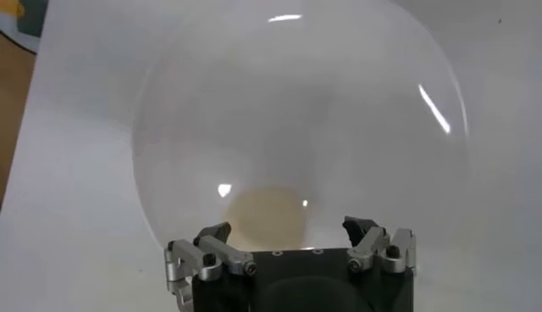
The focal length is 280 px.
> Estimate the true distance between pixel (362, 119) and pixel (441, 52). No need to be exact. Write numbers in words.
ten centimetres
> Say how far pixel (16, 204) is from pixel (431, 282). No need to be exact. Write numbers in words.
forty-three centimetres
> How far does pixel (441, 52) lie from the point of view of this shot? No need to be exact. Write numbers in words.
twenty-seven centimetres
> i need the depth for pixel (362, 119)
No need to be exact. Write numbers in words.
twenty-eight centimetres
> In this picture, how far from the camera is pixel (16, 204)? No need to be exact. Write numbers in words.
twenty-eight centimetres
